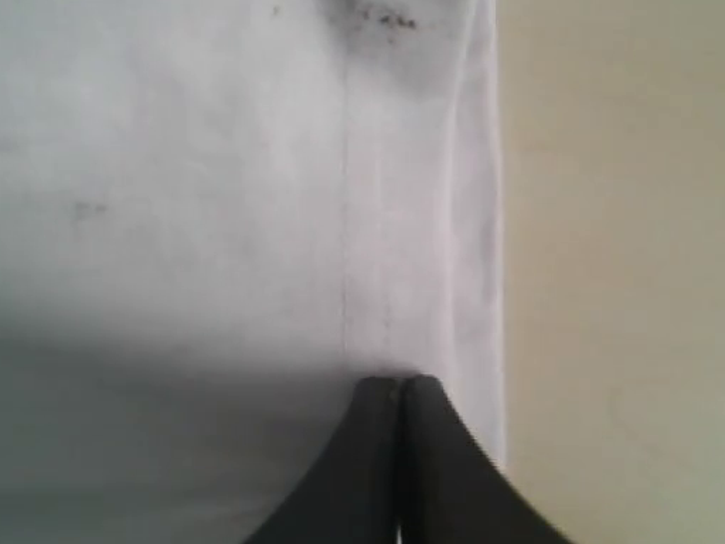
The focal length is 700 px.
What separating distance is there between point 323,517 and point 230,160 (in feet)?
0.184

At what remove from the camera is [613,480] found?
10.6 centimetres

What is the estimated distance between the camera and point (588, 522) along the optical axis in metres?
0.106

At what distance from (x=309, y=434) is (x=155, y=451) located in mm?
24

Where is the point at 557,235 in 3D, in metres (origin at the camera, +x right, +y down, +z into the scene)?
(0.030, -0.006, 0.107)

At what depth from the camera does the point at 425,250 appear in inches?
4.35

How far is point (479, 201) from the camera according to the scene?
108 millimetres

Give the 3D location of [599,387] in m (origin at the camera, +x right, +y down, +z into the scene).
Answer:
(0.036, 0.018, 0.106)

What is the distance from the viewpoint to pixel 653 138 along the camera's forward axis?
107mm

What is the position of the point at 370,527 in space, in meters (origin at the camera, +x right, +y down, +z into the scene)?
(0.001, 0.027, 0.076)

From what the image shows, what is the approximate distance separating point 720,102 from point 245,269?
0.260 ft

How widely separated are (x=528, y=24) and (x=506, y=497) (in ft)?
0.232

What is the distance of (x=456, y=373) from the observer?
0.368 feet

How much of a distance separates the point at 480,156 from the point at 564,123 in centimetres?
1.4

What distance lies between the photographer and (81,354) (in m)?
0.112

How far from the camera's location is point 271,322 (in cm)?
11.2

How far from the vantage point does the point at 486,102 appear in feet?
0.350

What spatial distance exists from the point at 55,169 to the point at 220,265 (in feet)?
0.093
